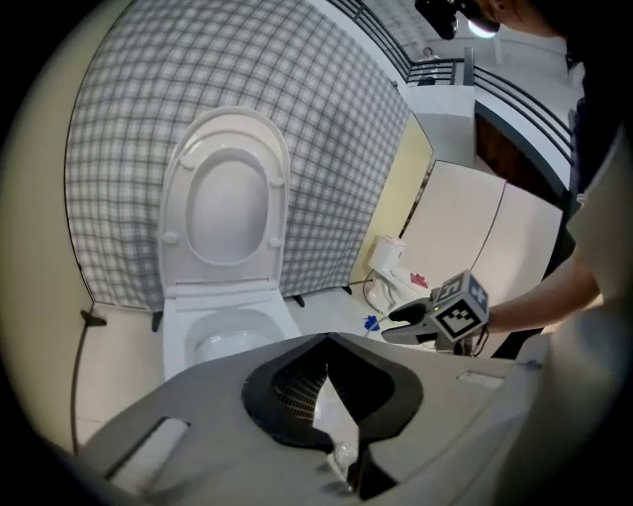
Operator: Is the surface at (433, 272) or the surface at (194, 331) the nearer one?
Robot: surface at (194, 331)
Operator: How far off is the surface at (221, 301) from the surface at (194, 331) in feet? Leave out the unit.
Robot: 0.4
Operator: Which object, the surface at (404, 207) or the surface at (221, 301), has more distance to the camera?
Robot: surface at (404, 207)
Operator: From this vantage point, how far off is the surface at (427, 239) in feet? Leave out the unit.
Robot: 5.0
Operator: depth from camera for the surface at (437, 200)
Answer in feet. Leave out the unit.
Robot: 4.7
